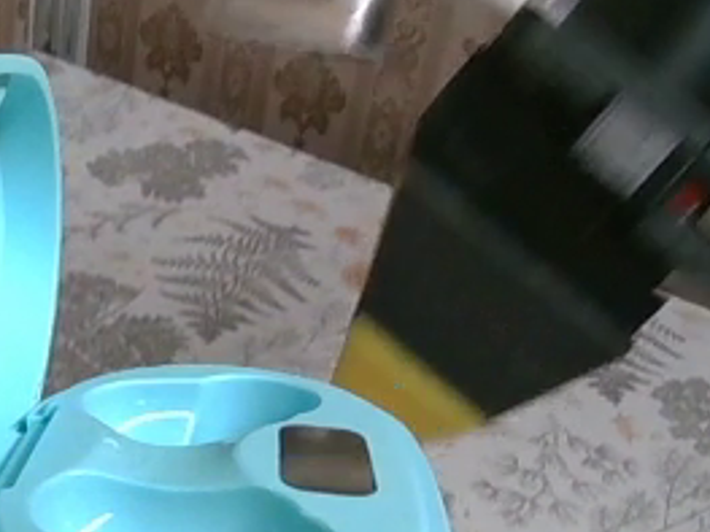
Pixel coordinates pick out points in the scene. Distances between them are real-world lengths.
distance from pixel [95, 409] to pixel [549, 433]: 49.8 centimetres
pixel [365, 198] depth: 77.9 centimetres
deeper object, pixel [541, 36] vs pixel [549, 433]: pixel [549, 433]
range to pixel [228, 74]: 91.2 centimetres
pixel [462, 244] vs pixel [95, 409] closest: pixel [95, 409]
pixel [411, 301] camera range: 22.3 centimetres
